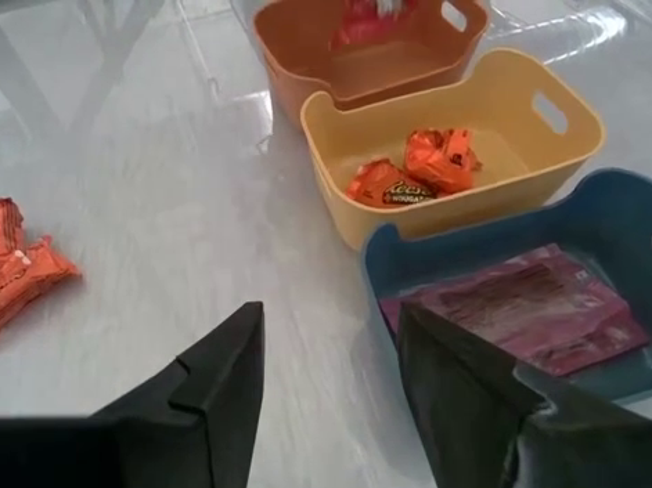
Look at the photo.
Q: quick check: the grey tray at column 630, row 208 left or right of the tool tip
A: right
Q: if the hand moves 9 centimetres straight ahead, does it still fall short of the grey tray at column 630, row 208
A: yep
